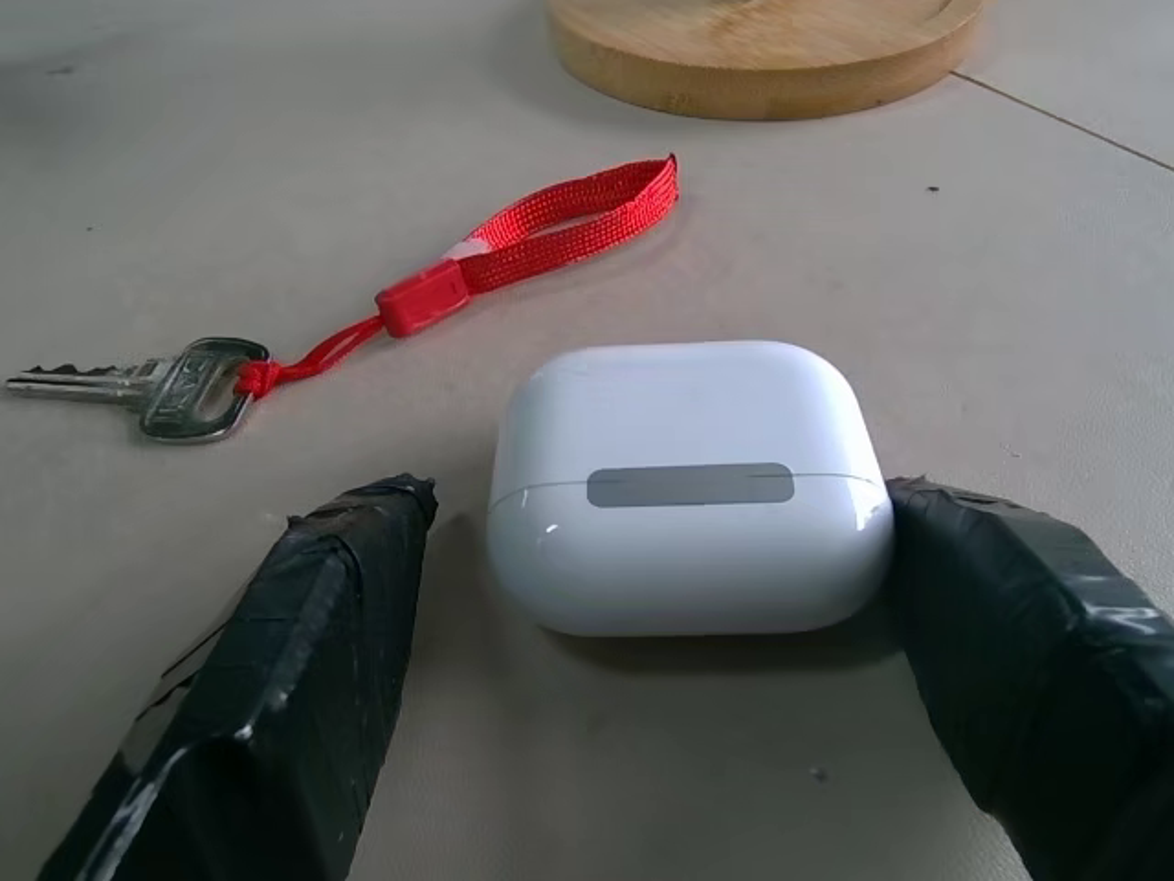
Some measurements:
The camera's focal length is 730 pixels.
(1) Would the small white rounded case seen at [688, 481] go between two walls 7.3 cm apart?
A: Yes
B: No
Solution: A
